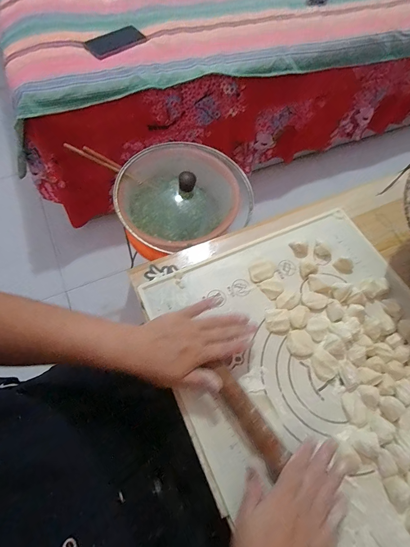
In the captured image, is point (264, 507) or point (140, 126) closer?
point (264, 507)

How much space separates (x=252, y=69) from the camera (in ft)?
2.846

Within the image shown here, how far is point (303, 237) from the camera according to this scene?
519 millimetres

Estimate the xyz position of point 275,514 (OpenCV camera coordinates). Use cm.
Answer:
(7.1, 24.4, 29.5)

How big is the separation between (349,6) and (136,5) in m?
0.721

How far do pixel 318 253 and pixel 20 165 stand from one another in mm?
873

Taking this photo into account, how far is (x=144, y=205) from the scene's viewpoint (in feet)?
2.416

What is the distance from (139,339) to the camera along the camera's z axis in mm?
345

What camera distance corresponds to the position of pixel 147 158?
73.0 cm

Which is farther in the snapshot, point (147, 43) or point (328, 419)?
point (147, 43)

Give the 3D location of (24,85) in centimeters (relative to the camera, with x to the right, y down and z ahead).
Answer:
(-44.9, -46.8, 72.7)

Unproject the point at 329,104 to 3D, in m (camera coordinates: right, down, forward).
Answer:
(0.481, -0.655, 1.128)

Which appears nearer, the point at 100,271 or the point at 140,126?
the point at 140,126

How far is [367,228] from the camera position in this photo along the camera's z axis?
0.540 m

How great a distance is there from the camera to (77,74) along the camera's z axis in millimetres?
749

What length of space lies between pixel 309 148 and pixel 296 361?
114.7 cm

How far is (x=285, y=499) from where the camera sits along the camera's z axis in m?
0.305

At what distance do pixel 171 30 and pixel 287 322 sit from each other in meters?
0.909

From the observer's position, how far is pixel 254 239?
0.509 meters

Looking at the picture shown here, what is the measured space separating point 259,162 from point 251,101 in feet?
0.956

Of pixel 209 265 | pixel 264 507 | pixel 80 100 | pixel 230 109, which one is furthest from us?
pixel 230 109

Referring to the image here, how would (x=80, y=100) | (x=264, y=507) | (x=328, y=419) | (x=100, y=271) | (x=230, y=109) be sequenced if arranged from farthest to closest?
(x=100, y=271) → (x=230, y=109) → (x=80, y=100) → (x=328, y=419) → (x=264, y=507)

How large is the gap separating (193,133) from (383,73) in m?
0.758
